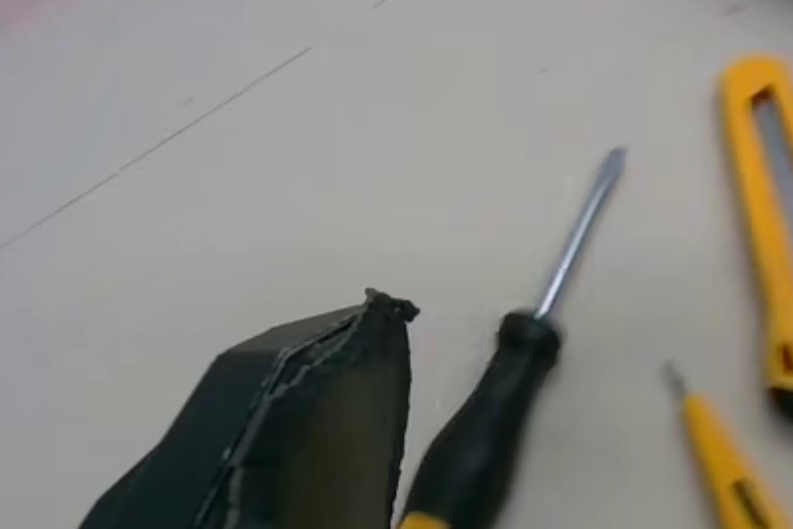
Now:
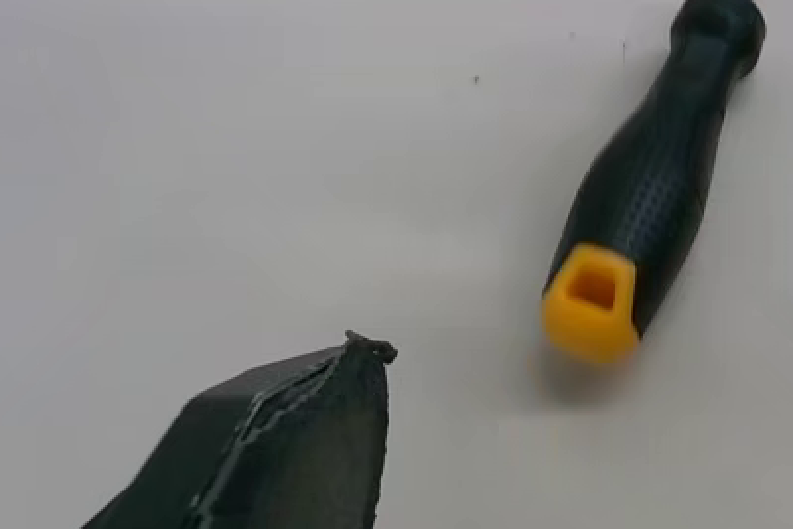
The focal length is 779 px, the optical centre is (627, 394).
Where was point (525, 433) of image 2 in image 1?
out of view
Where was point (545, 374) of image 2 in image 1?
out of view
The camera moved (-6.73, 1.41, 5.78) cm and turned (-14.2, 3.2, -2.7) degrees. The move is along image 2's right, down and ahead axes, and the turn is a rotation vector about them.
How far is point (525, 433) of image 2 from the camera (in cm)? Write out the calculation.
Same point in image 1: out of view, so can't triangulate
Estimated depth ≈ 15.4 cm
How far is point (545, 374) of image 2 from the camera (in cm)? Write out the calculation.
Same point in image 1: out of view, so can't triangulate
Estimated depth ≈ 16.0 cm
